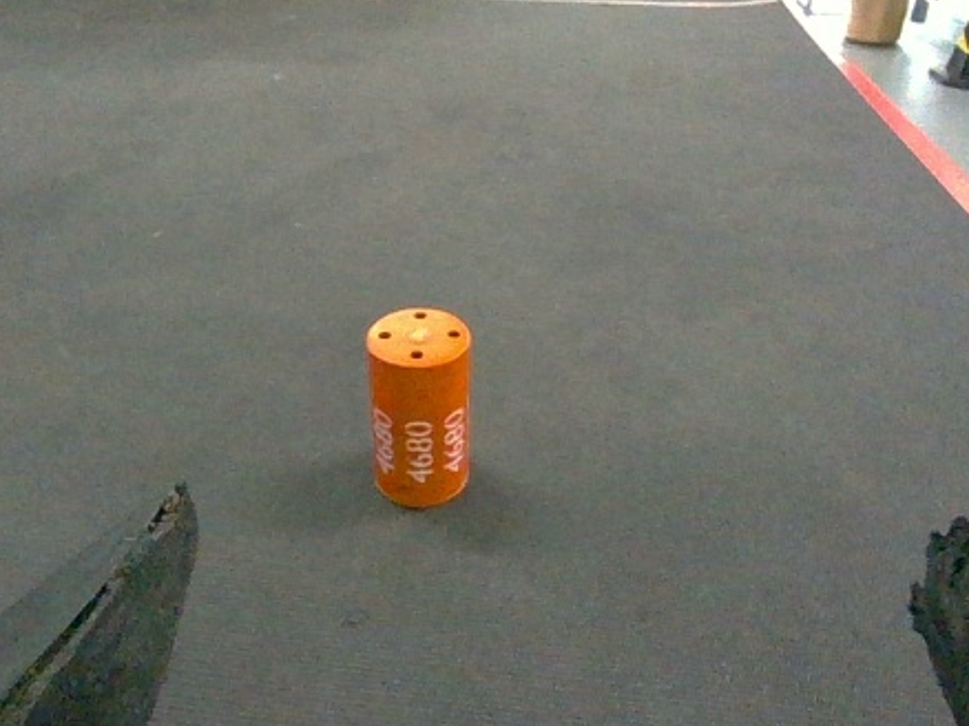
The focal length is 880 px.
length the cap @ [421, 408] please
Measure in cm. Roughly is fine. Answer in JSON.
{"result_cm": 9}
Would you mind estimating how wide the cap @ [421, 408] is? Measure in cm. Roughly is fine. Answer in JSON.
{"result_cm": 4}
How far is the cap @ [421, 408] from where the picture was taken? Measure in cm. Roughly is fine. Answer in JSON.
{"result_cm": 37}
